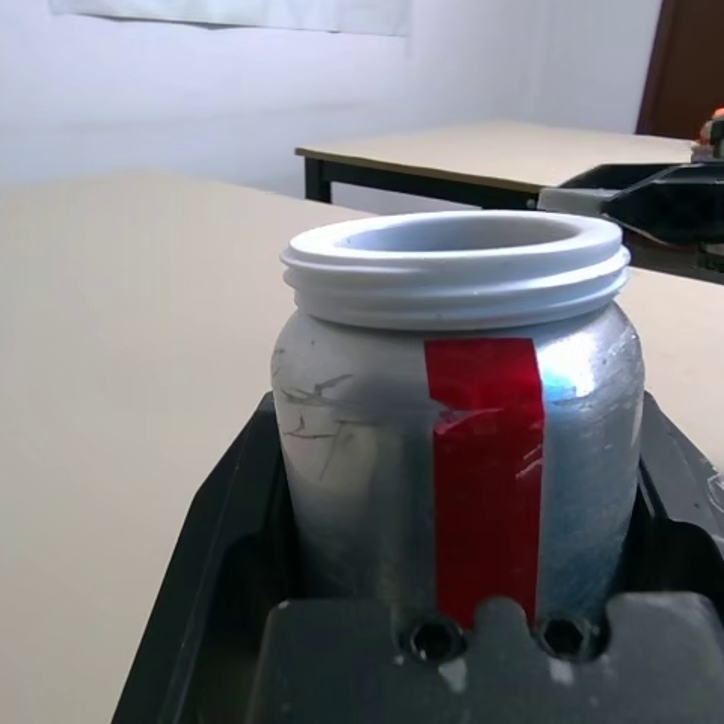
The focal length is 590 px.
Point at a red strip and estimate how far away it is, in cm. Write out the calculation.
Location: (489, 429)
Edge pixels: (434, 484), (540, 479)
Span in pixels = √((540 − 434)² + (484 − 479)²) = 106 px
Actual span ≈ 1.3 cm
Distance from the camera = focal length × actual span / span in pixels = 590 × 1.3 / 106 = 7.2 cm
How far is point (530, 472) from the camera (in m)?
0.07
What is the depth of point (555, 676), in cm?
5.6
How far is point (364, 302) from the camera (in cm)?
7.3
